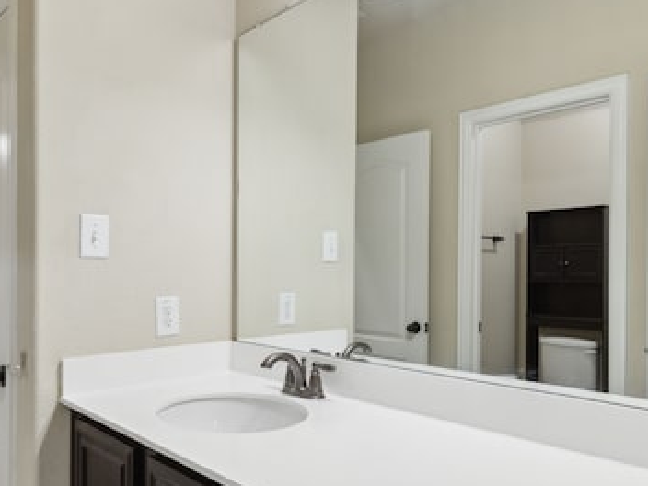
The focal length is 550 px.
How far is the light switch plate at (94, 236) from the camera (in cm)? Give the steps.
Endpoints: (94, 213), (94, 258)
Actual size: about 12.5 cm
Size in pixels = 258 - 213 = 45 px
Distance from the camera = focal length * actual size / size in pixels = 550 * 12.5 / 45 = 152.8 cm
